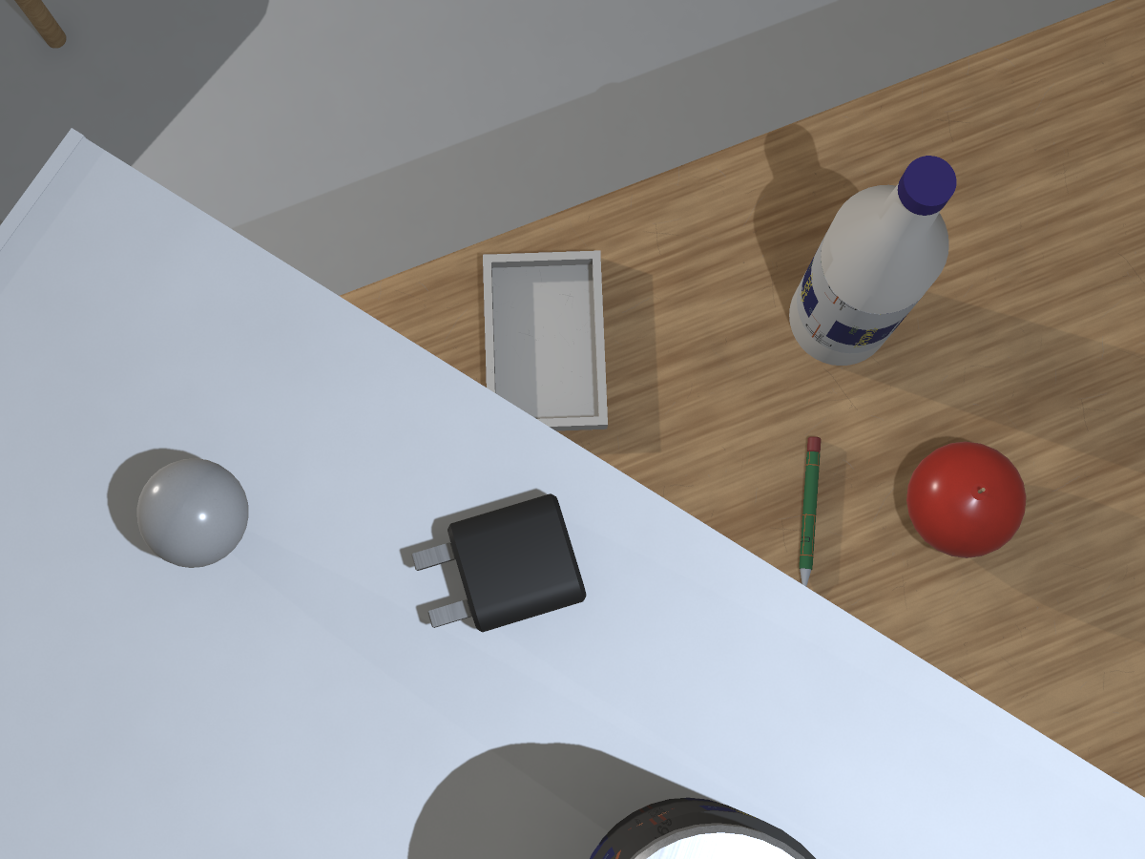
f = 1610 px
> Distance from camera: which is greater, the pen near 809,508 or the bottle near 874,264? Reply in plain English.
The pen is farther.
> Tell me the distance between the charger near 509,565 and the pen near 809,508. Reply in plain English.
Close to 615 mm.
> How far does the spot at pixel 1009,703 sit from the tray near 547,336? Reply in plain English.
Approximately 428 mm.
> Tell me how far into the scene the charger near 509,565 sits, measured from the camera. Reply in plain English.
Estimated at 586 mm.
> I need to know which of the spot at pixel 591,345 and the spot at pixel 366,451 is farther from the camera. Reply in plain English.
The more distant is the spot at pixel 591,345.
> How far does the camera sit from the spot at pixel 172,681? Reply in plain English.
Depth: 596 mm.
> depth check: the spot at pixel 277,527 vs the tray near 547,336, which is farther
Reply in plain English.
It's the tray near 547,336.
> Can you measure the bottle near 874,264 to the spot at pixel 591,345? Reply in plain English.
Just about 270 mm.
